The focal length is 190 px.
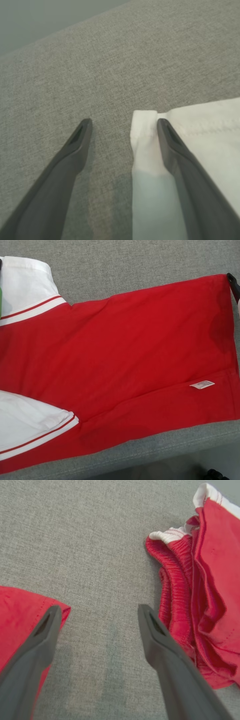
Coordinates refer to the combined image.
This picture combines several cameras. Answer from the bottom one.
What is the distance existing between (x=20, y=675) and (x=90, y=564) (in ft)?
0.36

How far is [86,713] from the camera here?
13.6cm

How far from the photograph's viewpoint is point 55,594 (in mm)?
142

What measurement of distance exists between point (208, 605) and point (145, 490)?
0.494 ft

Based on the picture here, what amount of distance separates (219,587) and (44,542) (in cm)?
12.9

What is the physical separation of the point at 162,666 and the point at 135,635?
83mm

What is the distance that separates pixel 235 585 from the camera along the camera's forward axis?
0.14 m

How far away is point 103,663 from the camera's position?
0.482 feet

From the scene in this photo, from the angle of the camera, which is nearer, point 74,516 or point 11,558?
point 11,558

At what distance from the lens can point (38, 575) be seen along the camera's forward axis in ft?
0.45

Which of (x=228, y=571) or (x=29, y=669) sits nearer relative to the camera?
(x=29, y=669)

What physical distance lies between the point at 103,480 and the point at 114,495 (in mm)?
20

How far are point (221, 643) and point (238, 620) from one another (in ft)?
0.06

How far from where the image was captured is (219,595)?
13.1 cm

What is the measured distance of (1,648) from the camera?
11.5cm

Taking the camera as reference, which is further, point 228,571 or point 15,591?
point 228,571

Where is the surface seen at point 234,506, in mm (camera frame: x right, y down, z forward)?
(101, -84, 184)

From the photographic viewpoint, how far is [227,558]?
6.04 inches

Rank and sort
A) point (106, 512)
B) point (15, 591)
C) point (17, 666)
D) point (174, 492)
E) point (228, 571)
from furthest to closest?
point (174, 492)
point (106, 512)
point (228, 571)
point (15, 591)
point (17, 666)

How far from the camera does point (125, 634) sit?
0.16 meters

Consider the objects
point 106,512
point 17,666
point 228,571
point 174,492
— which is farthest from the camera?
point 174,492

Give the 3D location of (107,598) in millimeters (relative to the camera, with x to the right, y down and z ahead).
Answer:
(-11, -1, 159)

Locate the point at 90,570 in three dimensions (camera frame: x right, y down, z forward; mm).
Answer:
(-25, -25, 158)
